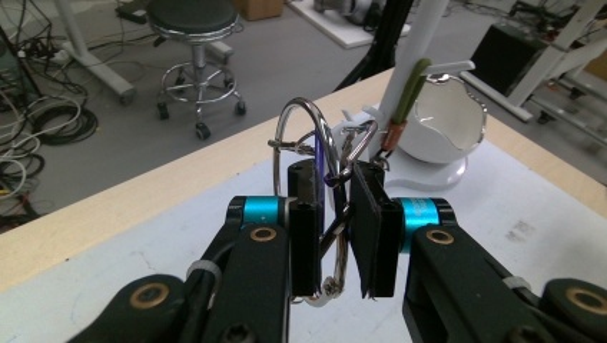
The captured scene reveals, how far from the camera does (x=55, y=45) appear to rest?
1.496 metres

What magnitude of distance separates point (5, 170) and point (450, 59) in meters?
2.446

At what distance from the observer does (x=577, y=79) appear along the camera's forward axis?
82.63 inches

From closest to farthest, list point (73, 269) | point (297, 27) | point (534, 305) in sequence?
point (534, 305) → point (73, 269) → point (297, 27)

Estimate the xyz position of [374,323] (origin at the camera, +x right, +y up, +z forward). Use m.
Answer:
(0.071, -0.153, 0.311)

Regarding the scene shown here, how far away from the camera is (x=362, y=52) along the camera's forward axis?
79.06 inches

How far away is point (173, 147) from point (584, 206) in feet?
4.076

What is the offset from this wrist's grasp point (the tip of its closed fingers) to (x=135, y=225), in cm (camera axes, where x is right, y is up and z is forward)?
(-19.5, -5.2, 22.7)

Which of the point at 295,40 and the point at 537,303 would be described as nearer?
the point at 537,303

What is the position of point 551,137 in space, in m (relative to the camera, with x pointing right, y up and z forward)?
(1.410, 0.192, 1.750)

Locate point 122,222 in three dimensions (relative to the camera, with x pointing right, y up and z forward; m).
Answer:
(-0.205, -0.057, 0.349)

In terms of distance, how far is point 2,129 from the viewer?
1163 millimetres

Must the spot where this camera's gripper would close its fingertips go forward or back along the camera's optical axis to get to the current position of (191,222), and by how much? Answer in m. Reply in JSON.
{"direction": "forward", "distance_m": 0.239}

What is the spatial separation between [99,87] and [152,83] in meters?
0.224

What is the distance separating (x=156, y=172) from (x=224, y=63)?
1400 millimetres

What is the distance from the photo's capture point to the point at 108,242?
0.322m

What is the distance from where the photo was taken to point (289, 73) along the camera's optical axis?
5.649ft

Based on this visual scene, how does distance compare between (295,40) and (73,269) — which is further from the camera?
(295,40)

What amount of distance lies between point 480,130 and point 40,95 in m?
1.616

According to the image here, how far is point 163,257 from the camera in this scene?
1.055 feet

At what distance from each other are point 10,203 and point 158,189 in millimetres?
985

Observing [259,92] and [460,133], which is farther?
[259,92]

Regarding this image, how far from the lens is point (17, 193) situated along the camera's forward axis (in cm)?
102.1

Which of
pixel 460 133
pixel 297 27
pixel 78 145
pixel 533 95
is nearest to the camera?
pixel 460 133

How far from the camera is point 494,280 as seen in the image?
0.184 ft

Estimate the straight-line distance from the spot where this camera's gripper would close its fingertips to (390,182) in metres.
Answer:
0.330

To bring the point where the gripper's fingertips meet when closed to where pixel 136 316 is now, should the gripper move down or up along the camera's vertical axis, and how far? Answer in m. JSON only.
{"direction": "down", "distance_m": 0.016}
